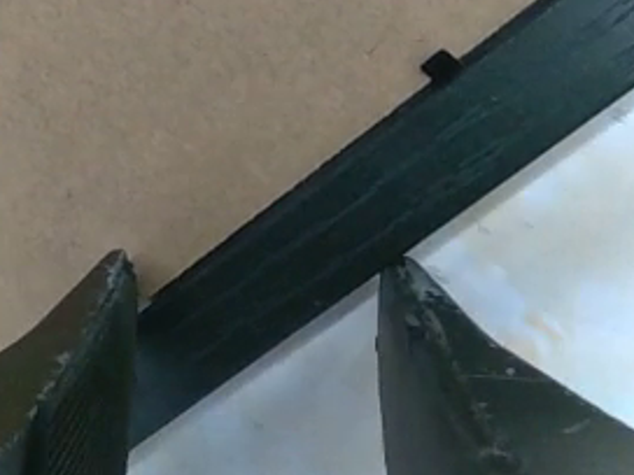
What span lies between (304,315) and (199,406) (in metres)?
0.029

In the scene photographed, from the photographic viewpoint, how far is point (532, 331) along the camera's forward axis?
154 millimetres

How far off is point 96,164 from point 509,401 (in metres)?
0.083

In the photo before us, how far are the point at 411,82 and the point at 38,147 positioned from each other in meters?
0.059

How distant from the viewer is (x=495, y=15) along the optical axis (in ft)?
0.454

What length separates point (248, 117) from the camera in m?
0.147

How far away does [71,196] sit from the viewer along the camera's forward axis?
15.6cm

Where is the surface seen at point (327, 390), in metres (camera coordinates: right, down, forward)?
(0.001, 0.024, 0.164)

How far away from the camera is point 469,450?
3.24 inches

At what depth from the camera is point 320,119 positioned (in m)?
0.146

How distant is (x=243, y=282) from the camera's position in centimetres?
15.3

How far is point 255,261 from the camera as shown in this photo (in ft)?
0.497

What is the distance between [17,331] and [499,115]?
85 millimetres

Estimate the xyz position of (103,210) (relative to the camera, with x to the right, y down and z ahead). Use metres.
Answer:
(-0.033, -0.004, 0.155)

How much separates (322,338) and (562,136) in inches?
1.94

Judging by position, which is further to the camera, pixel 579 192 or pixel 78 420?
pixel 579 192

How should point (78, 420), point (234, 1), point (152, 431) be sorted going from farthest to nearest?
point (152, 431) → point (234, 1) → point (78, 420)

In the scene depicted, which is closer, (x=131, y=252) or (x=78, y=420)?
(x=78, y=420)

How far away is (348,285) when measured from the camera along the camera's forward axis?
0.152 metres

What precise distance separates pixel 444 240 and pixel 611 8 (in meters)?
0.042

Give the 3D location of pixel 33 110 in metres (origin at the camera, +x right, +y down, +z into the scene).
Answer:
(-0.044, -0.020, 0.153)

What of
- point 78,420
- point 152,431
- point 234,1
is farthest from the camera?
point 152,431

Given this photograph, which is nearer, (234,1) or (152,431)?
(234,1)
